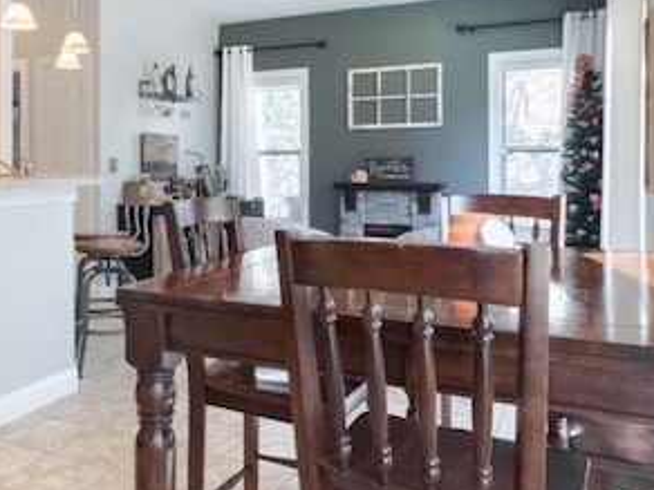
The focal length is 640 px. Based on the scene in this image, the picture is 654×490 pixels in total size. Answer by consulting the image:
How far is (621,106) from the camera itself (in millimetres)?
4172

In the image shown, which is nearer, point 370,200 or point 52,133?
point 52,133

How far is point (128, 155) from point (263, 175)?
1.85m

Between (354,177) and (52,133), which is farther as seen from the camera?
(354,177)

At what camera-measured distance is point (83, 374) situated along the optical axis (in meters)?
3.57

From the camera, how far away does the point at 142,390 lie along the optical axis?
4.80 feet

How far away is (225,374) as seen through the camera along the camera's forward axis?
187cm

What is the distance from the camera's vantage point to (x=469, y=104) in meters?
6.37

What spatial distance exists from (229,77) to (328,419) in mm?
6080

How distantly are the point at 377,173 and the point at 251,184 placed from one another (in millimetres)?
1359

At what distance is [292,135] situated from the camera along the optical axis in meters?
7.04

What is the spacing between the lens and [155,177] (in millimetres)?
6032

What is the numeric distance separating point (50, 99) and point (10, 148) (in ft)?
4.24

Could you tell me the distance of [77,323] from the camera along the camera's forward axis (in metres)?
3.60

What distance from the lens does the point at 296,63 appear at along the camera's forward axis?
683 cm

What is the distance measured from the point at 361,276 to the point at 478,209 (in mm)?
1487

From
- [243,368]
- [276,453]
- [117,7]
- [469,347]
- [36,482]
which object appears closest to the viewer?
[469,347]

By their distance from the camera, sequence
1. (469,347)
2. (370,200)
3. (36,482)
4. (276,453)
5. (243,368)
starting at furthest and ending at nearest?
(370,200)
(276,453)
(36,482)
(243,368)
(469,347)

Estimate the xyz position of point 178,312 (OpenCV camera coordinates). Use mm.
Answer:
(-333, 146, 1391)

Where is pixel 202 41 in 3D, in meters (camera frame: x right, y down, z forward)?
(-1.37, -2.23, 6.67)

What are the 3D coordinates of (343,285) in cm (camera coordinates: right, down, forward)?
(2, 6, 104)

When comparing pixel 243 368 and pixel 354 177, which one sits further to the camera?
pixel 354 177

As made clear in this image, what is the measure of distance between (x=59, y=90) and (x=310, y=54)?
8.93 feet
